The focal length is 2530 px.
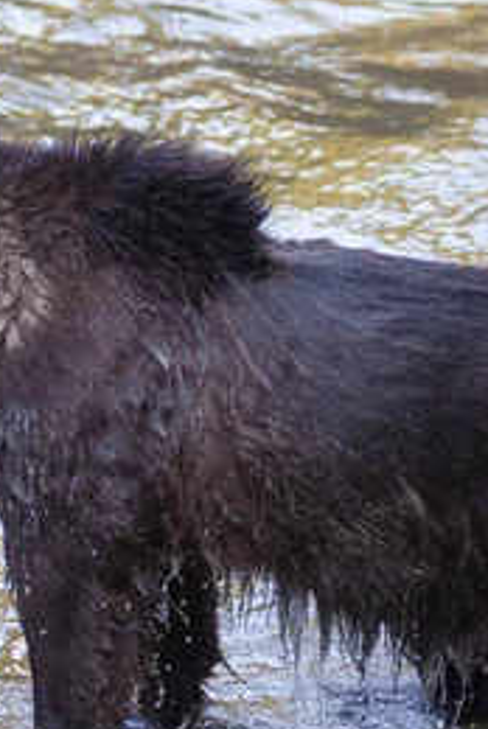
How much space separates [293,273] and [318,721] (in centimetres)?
132

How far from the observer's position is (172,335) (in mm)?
6090

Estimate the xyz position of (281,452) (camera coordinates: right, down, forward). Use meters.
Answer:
(0.09, 0.21, 5.95)

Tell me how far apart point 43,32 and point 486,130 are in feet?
6.67

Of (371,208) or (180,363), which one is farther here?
(371,208)

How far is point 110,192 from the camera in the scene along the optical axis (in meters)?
6.26

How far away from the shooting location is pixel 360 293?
6.05 meters

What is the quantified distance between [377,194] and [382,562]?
12.0 feet

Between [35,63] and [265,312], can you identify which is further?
[35,63]

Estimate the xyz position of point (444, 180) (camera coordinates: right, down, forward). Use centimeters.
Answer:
(76, -69, 956)

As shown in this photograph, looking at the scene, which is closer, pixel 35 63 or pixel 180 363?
pixel 180 363

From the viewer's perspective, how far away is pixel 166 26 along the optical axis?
35.5 ft

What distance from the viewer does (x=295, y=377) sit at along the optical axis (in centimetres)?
597

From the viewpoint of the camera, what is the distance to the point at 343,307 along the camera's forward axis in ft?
19.8

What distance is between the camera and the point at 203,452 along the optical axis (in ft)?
19.7

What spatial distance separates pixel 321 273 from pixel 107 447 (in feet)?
2.22

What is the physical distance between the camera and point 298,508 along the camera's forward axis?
5970mm

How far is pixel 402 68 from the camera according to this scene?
10.5m

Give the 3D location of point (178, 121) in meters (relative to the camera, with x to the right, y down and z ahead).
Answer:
(-0.26, -0.96, 9.97)

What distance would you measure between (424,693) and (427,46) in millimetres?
4375

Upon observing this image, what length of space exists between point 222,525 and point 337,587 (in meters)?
0.31
